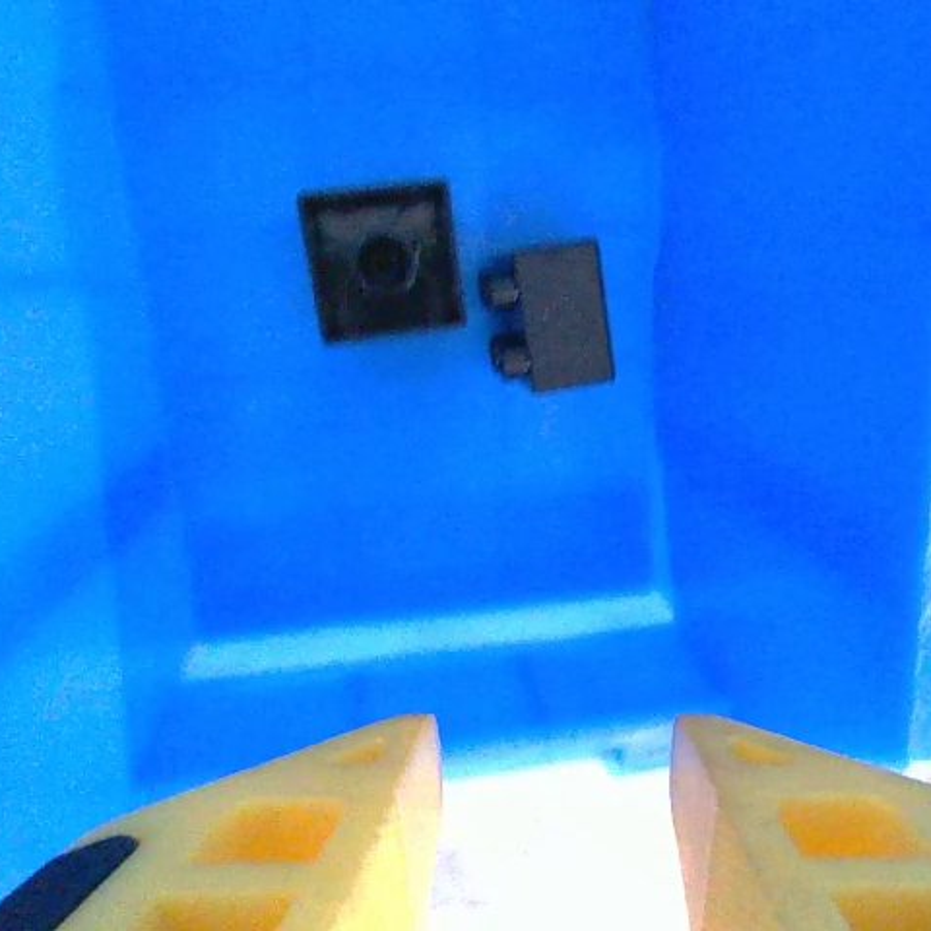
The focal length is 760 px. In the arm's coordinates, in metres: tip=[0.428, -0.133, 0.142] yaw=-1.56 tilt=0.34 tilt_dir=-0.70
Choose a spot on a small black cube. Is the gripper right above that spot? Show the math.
Small black cube: pixel (381, 243)
Spot straight below the gripper: (455, 519)
Gap right in the image ≈ -0.016 m
Gap up in the image ≈ 0.069 m
Image right, in the arm's axes = (cos(yaw), sin(yaw)) = (cos(-1.56), sin(-1.56)) = (0.011, -1.000)
Image up, in the arm's axes = (-sin(yaw), cos(yaw)) = (1.000, 0.011)
Move = gap right * image right + gap up * image up = -0.016 * (0.011, -1.000) + 0.069 * (1.000, 0.011) = (0.069, 0.017) m
New position = tip + move = (0.428, -0.133) + (0.069, 0.017) = (0.497, -0.116) m
Distance to move = sqrt(0.069^2 + 0.017^2) = 0.071 m
Lined up (within 0.02 m)? 0.071 >= 0.02, so no
